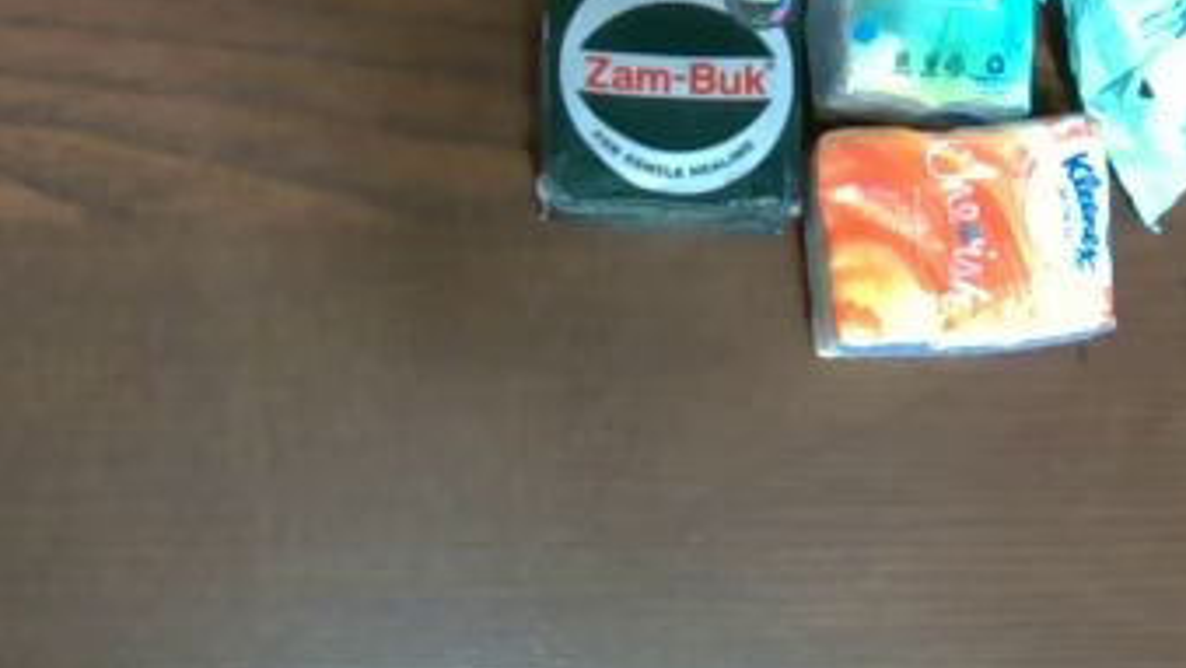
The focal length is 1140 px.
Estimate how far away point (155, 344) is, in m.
0.28
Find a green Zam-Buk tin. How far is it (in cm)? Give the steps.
Location: (673, 22)
Endpoints: (540, 81), (802, 89)
Span in the image = sqrt((802 - 540)^2 + (89 - 81)^2) = 262 px
True span: about 6.2 cm
Depth = focal length * true span / span in the image = 1140 * 6.2 / 262 = 27.0 cm
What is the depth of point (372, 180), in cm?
28.5
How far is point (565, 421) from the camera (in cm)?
29.3
